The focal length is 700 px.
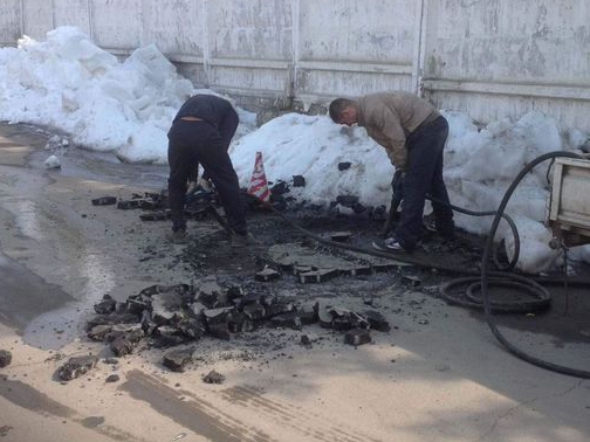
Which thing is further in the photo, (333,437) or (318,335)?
(318,335)

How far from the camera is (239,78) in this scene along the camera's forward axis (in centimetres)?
1420

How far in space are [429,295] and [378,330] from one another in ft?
3.27

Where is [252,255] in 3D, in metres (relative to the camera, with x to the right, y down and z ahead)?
(-0.42, 0.34, 6.97)

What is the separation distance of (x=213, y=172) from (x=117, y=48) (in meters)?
12.7

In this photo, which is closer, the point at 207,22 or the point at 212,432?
the point at 212,432

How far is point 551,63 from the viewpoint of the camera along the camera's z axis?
8345mm

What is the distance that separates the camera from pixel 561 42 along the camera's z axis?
26.9 ft

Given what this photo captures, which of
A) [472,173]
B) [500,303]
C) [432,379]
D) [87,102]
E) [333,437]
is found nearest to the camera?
[333,437]

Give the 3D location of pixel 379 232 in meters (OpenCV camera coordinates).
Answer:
(0.96, 0.12, 7.88)

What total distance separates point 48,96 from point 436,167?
1191 cm

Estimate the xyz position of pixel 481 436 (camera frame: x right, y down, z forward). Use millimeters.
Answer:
(979, 1131, 3670)

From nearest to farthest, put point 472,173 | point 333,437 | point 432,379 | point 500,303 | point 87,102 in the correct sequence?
point 333,437, point 432,379, point 500,303, point 472,173, point 87,102

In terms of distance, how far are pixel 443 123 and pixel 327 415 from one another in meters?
3.97

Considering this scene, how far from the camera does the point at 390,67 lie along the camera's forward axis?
1038cm

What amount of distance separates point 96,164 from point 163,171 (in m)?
1.27

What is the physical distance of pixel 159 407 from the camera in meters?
3.99

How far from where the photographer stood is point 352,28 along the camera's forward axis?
1115 centimetres

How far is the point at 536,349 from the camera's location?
15.8 ft

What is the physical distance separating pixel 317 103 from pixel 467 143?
4150mm

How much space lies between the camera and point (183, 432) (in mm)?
3729

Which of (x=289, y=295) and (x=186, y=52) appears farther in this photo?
(x=186, y=52)

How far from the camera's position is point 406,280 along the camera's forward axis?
6208 mm
